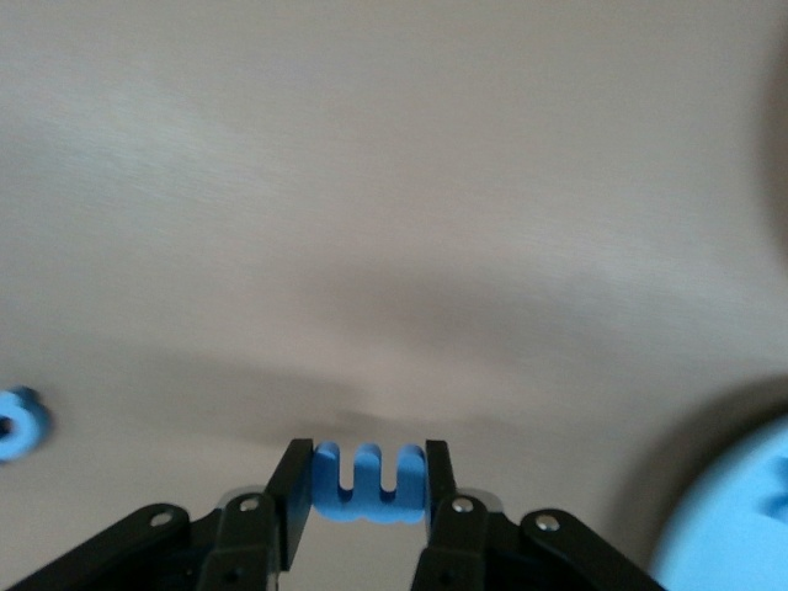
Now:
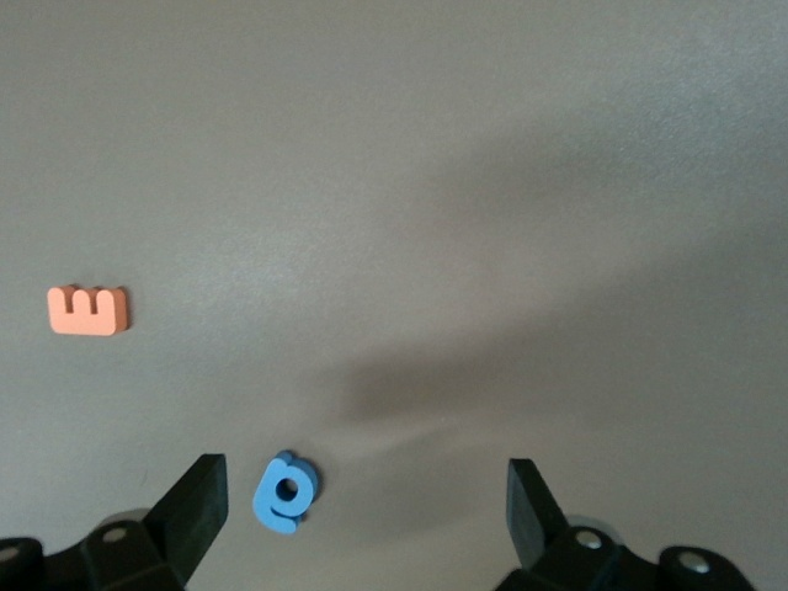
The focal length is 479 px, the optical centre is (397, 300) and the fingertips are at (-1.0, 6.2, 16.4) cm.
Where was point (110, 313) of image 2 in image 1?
out of view
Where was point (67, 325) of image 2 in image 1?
out of view
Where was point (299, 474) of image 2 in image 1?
[27, 419]
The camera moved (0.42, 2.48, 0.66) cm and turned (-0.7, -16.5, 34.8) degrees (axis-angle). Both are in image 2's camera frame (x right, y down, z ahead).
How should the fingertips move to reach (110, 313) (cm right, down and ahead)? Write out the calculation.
Same point in image 1: out of view, so can't triangulate
Depth ≈ 20.3 cm
Right of the camera = (x - centre x) · depth / focal length = (110 - 397) · 20.3 / 479 = -12.2 cm
Down from the camera = (y - centre y) · depth / focal length = (313 - 300) · 20.3 / 479 = 0.6 cm
Offset = (right, down, depth) - fingertips = (-12.2, 0.6, 20.3) - (-1.0, 6.2, 16.4) = (-11.2, -5.6, 3.9) cm
Would the fingertips close on that exact spot? no
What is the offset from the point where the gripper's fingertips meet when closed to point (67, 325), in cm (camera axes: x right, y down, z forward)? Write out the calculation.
Same point in image 1: out of view, so can't triangulate
Depth ≈ 20.6 cm
Right of the camera ≈ -14.4 cm
Down from the camera ≈ 1.1 cm
Offset = (right, down, depth) - fingertips = (-14.4, 1.1, 20.6) - (-1.0, 6.2, 16.4) = (-13.4, -5.1, 4.2) cm
Would the fingertips close on that exact spot? no
